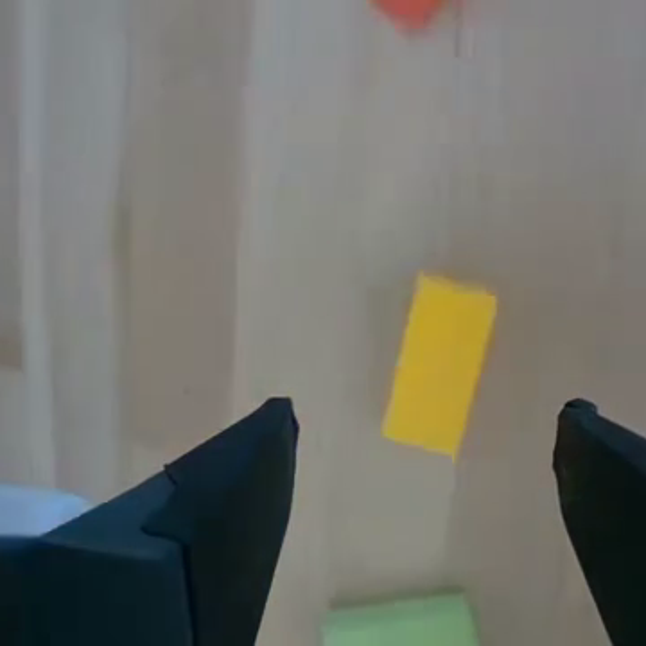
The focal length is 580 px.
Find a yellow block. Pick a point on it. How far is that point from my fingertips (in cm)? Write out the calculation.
Where the fingertips would meet: pixel (425, 431), depth ≈ 11.0 cm
Yellow block: pixel (438, 365), depth ≈ 20.6 cm
Forward = object depth − fingertip depth = 20.6 − 11.0 = 9.6 cm
Right of the fingertips ≈ 1.4 cm
Down from the fingertips ≈ -0.7 cm
Distance = √(forward² + right² + down²) = √(9.6² + 1.4² + (-0.7)²) = 9.7 cm
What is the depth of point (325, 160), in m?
0.210
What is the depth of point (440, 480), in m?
0.225
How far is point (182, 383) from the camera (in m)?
0.233
